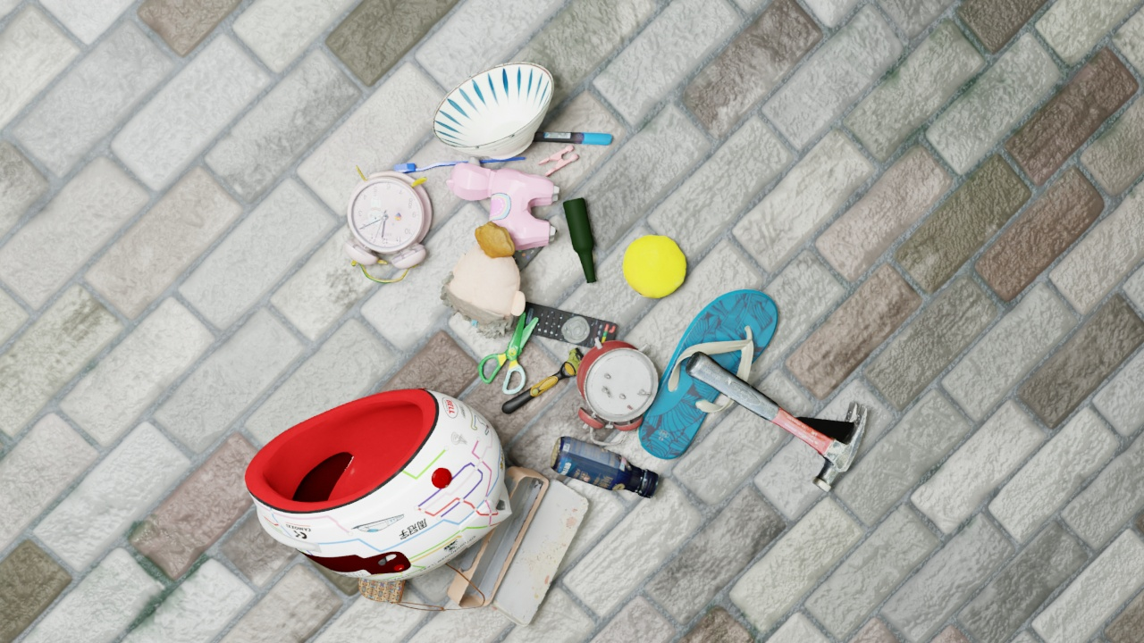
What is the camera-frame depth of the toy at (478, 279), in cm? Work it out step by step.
Edges: (510, 234), (462, 316)
Real size across the view ~ 13.1 cm
Size in pixels = sqrt((510 - 462)**2 + (316 - 234)**2) = 95 px
Focal length ~ 820 px
Distance = focal length * real size / size in pixels = 820 * 13.1 / 95 = 113.1 cm
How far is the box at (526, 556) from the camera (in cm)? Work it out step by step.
Edges: (534, 470), (465, 608)
Real size across the view ~ 22.5 cm
Size in pixels = sqrt((534 - 465)**2 + (608 - 470)**2) = 154 px
Distance = focal length * real size / size in pixels = 820 * 22.5 / 154 = 119.8 cm
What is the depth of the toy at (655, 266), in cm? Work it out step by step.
Edges: (622, 265), (687, 265)
Real size across the view ~ 9.5 cm
Size in pixels = 687 - 622 = 65 px
Distance = focal length * real size / size in pixels = 820 * 9.5 / 65 = 119.8 cm
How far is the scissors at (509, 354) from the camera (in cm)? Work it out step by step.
Edges: (538, 317), (483, 381)
Real size across the view ~ 12.3 cm
Size in pixels = sqrt((538 - 483)**2 + (381 - 317)**2) = 84 px
Distance = focal length * real size / size in pixels = 820 * 12.3 / 84 = 120.1 cm
